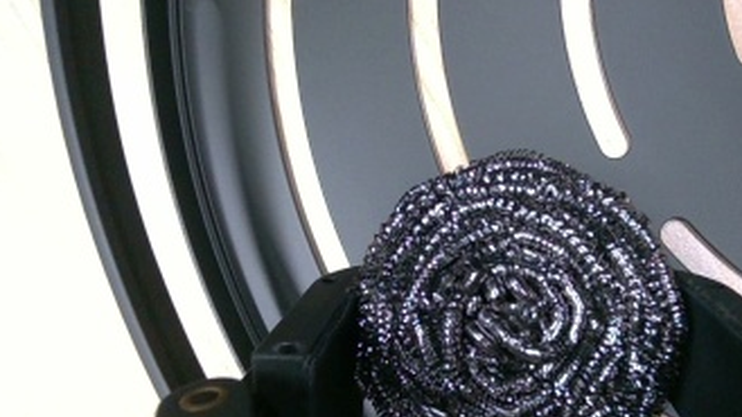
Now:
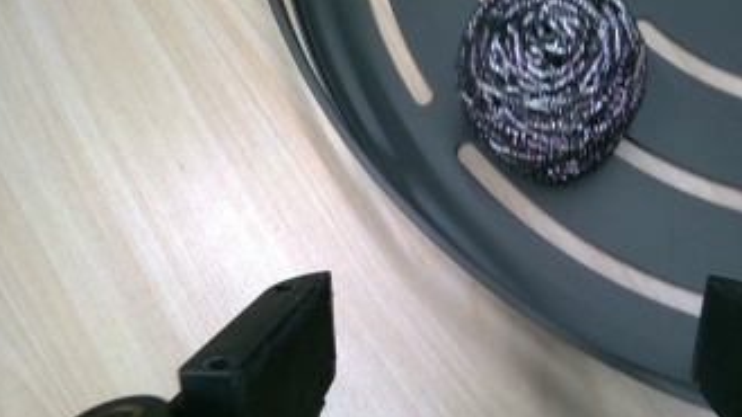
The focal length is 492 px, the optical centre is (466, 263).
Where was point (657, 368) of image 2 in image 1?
out of view
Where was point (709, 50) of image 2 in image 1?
out of view
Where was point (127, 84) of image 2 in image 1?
out of view
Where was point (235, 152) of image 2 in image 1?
[114, 367]
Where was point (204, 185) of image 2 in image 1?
[75, 409]
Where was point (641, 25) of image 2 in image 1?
[673, 230]
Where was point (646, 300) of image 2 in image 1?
out of view
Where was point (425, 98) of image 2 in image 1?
hidden
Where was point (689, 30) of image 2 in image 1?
[741, 241]
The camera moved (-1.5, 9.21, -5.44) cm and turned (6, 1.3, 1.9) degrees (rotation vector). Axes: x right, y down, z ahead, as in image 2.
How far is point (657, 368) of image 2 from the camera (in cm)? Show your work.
Same point in image 1: out of view, so can't triangulate
Depth ≈ 17.0 cm
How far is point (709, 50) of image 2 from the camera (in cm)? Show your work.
Same point in image 1: out of view, so can't triangulate
Depth ≈ 18.0 cm
